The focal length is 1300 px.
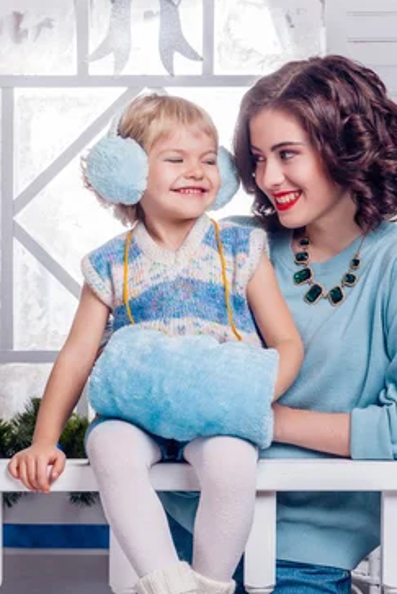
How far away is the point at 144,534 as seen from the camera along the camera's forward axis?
4.93ft

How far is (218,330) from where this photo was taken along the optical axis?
1754 mm

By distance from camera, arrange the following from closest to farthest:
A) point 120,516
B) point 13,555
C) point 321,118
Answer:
1. point 120,516
2. point 321,118
3. point 13,555

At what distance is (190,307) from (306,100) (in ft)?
1.09

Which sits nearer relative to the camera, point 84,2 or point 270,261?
point 270,261

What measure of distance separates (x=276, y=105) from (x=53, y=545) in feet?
6.31

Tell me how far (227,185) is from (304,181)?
139mm

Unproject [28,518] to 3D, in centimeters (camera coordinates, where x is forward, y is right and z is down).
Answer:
(337, -44, 58)

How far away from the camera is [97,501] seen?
334 cm

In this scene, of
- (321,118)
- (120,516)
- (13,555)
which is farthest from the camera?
(13,555)

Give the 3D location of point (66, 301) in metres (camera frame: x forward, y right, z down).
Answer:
(3.81, -0.39, 0.01)

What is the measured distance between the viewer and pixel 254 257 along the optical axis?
5.89ft

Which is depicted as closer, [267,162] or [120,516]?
[120,516]

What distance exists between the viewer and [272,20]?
380 centimetres

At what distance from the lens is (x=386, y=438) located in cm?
165

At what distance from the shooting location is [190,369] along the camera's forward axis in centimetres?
159

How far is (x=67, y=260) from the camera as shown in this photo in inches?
150

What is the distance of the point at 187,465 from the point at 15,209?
2303 mm

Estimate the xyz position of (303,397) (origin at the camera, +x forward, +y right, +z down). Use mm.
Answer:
(1769, 143, 137)

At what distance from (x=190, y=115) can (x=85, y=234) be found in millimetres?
1996

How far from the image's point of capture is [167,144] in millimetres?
1843

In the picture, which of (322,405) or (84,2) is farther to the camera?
(84,2)

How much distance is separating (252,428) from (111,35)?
2.36 meters
